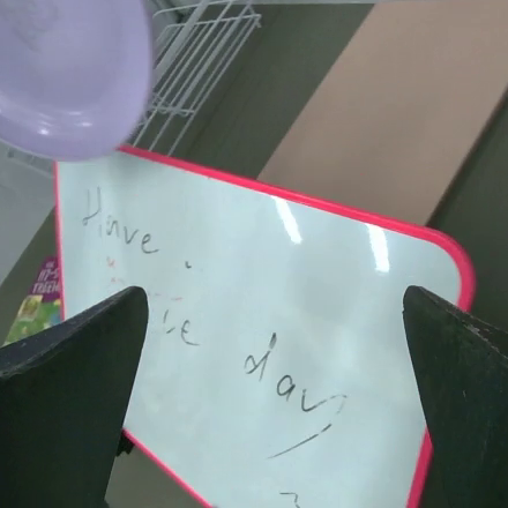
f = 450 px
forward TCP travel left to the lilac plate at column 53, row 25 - 8.1 in
